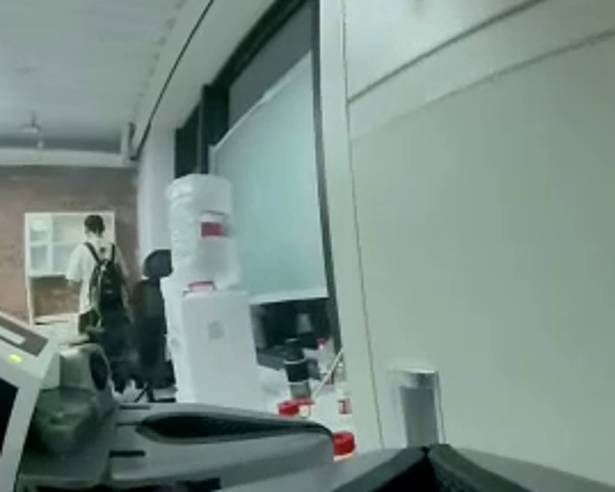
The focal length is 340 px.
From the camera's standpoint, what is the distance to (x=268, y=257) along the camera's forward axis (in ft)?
7.027

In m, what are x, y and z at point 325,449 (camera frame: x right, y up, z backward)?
(0.004, -0.095, -0.150)

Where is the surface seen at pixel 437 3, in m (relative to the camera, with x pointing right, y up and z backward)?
(0.067, 0.148, -0.175)

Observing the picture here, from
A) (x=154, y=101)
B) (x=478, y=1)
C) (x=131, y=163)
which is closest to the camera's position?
(x=478, y=1)

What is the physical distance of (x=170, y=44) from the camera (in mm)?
2729

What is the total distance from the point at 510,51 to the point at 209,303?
137.8 cm

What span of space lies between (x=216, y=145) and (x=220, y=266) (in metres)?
1.784

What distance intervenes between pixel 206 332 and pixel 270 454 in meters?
1.303

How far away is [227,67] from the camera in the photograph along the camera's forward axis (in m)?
2.779

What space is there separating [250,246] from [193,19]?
1.645 metres

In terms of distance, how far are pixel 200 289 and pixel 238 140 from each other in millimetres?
1418

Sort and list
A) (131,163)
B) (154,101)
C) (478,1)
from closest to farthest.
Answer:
(478,1), (154,101), (131,163)

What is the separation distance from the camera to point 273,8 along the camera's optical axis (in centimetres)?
212.9

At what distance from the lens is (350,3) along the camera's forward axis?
243mm

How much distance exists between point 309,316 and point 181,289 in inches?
34.38

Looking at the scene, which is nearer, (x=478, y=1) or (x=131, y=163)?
(x=478, y=1)

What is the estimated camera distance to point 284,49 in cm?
211.5

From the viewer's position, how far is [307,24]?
1.905 metres

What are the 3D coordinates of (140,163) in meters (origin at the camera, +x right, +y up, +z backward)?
(-1.925, 0.928, -4.019)

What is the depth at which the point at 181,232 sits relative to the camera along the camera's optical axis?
147.4 cm

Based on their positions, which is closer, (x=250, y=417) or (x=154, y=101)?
(x=250, y=417)

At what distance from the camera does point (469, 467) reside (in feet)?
0.258
